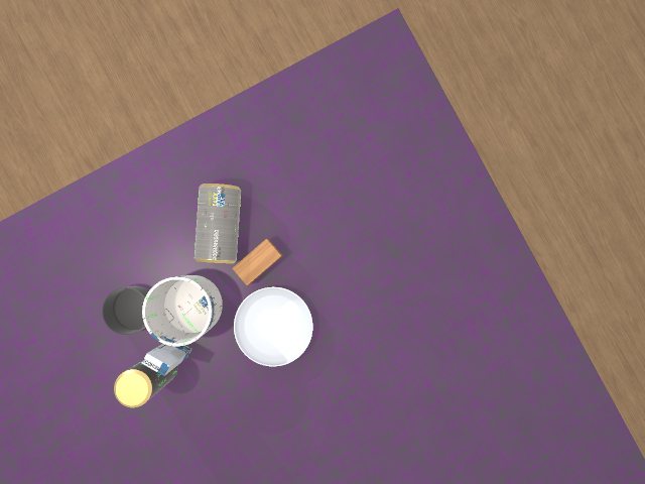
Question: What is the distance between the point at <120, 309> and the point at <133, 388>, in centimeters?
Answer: 17.3 centimeters.

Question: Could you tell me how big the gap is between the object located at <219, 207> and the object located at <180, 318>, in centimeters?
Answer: 2.4 centimeters.

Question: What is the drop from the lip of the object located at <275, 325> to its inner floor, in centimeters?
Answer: 1.7 centimeters.

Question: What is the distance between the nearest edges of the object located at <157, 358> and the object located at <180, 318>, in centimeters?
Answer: 1.2 centimeters.

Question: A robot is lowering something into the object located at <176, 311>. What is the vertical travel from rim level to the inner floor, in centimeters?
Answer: 8.7 centimeters.

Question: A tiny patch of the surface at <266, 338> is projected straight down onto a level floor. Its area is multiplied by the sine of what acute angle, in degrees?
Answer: 90°.

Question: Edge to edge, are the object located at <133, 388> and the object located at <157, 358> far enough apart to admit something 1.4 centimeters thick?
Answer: No.

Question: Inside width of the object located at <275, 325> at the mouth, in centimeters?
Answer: 12.4 centimeters.

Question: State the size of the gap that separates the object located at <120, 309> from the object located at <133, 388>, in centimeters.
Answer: 4.3 centimeters.

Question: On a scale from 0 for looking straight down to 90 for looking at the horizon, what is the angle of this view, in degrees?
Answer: 1°.

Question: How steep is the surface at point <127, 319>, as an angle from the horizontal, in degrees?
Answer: 0°.

